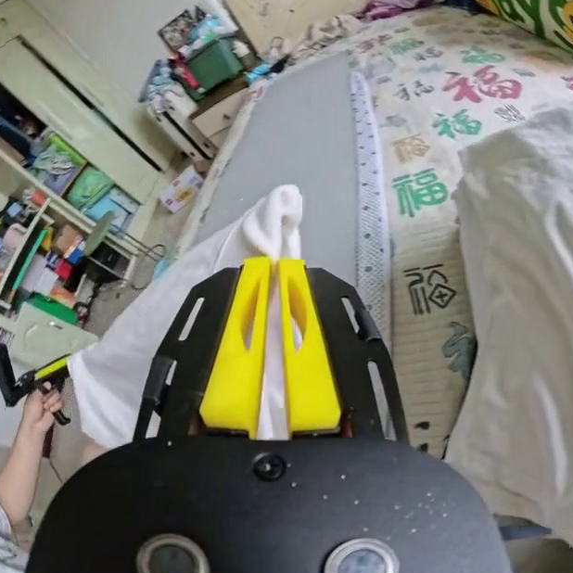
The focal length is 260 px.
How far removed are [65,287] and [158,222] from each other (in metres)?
1.15

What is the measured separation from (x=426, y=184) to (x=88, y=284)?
120.16 inches

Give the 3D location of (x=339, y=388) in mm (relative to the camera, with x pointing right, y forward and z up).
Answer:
(15, 68, -28)

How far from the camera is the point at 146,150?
2.32 metres

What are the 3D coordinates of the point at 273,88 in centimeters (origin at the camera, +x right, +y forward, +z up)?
(-5.6, 112.6, 103.4)

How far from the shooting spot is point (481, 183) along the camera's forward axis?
218mm

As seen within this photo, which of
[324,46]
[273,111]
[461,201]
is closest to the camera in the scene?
[461,201]

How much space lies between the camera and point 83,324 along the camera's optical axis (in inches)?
87.52

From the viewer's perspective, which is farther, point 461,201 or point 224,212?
point 224,212

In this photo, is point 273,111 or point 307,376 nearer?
point 307,376

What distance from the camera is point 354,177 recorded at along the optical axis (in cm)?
52.6

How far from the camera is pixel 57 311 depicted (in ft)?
5.67

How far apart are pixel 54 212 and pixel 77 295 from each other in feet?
2.79

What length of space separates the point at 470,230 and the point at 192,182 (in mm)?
2234

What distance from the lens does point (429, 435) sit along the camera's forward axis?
0.28 meters

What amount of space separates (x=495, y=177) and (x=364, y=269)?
0.796 feet

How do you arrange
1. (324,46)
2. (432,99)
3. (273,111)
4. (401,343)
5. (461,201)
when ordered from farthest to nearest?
1. (324,46)
2. (273,111)
3. (432,99)
4. (401,343)
5. (461,201)

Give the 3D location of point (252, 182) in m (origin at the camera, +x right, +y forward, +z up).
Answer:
(-0.098, 0.716, 0.303)

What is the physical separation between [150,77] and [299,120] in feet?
6.16

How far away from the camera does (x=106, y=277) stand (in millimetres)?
2167

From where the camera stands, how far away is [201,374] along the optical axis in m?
0.07

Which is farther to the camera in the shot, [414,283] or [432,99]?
[432,99]

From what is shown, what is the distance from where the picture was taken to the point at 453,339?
0.32m
